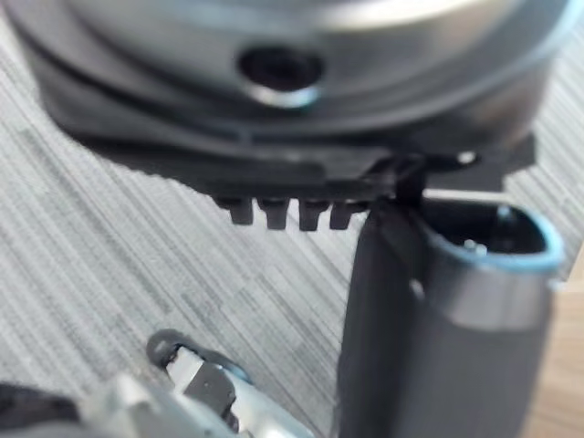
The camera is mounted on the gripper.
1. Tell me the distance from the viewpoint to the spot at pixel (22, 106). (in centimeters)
46cm, roughly.
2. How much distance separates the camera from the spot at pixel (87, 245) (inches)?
18in, roughly.
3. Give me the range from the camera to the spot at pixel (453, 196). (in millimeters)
The depth is 46mm.
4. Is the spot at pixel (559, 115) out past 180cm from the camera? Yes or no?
No
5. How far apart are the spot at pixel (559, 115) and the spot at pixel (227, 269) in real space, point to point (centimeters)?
It's about 109cm.
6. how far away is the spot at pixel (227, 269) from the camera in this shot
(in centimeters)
Its depth is about 49cm.
